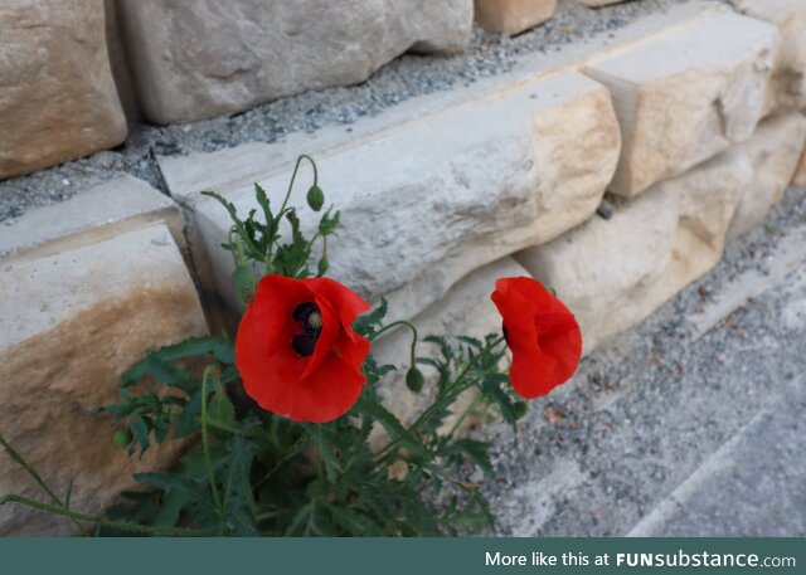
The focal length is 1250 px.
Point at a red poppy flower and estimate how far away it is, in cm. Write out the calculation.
Location: (302, 347)
Edges: (292, 278), (312, 422)
Size in pixels = sqrt((312 - 292)^2 + (422 - 278)^2) = 145 px
Actual size ≈ 7.5 cm
Distance from the camera = focal length * actual size / size in pixels = 1250 * 7.5 / 145 = 64.7 cm
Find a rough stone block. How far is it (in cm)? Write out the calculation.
Location: (448, 191)
Edges: (199, 267), (618, 135)
Size in pixels = sqrt((618 - 199)^2 + (267 - 135)^2) = 439 px
Actual size ≈ 32.6 cm
Distance from the camera = focal length * actual size / size in pixels = 1250 * 32.6 / 439 = 92.8 cm
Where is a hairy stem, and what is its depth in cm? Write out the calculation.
Location: (440, 400)
Edges: (378, 462), (503, 337)
Size in pixels = sqrt((503 - 378)^2 + (462 - 337)^2) = 177 px
Actual size ≈ 11.5 cm
Distance from the camera = focal length * actual size / size in pixels = 1250 * 11.5 / 177 = 81.2 cm
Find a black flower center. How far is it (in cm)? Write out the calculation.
Location: (307, 327)
Edges: (304, 356), (310, 302)
Size in pixels = sqrt((310 - 304)^2 + (356 - 302)^2) = 54 px
Actual size ≈ 2.9 cm
Distance from the camera = focal length * actual size / size in pixels = 1250 * 2.9 / 54 = 67.1 cm
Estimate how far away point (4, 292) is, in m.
0.75
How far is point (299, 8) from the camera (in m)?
0.91
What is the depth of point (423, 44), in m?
1.02
